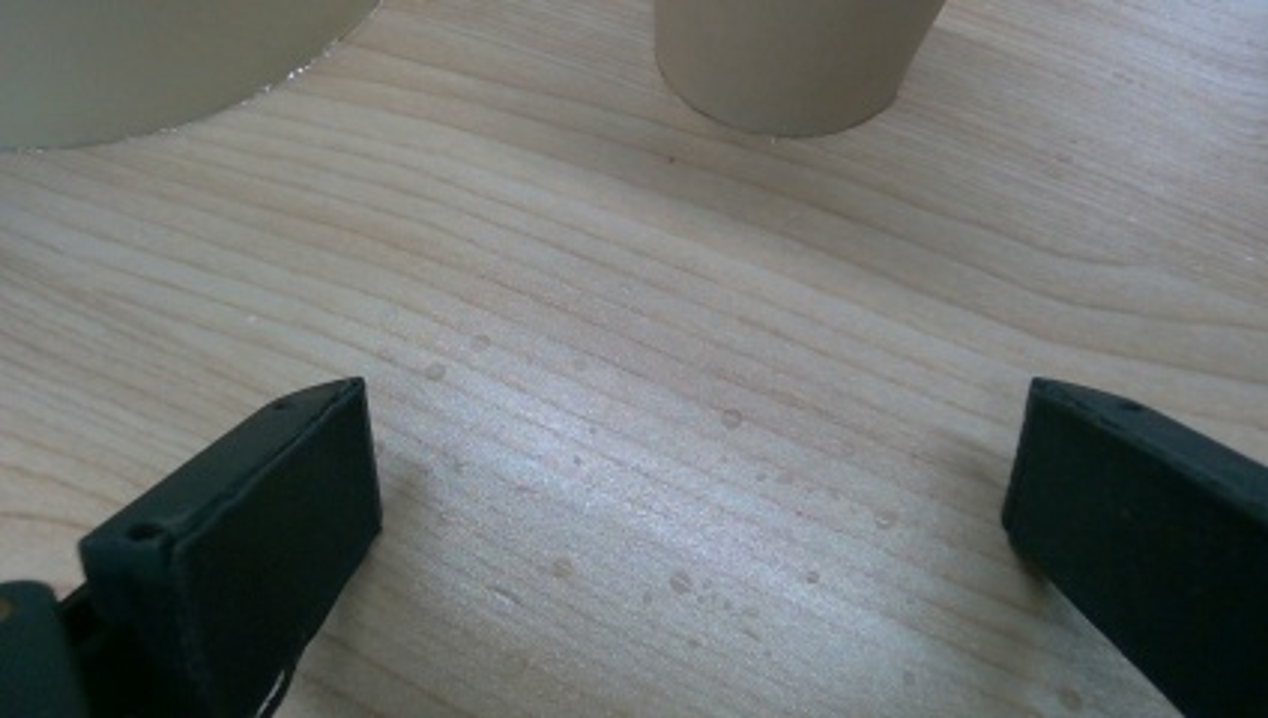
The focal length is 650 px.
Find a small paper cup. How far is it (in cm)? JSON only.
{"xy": [793, 58], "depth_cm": 11.4}
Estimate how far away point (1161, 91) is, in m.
0.14
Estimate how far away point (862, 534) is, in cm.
9.7
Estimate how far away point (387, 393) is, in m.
0.11
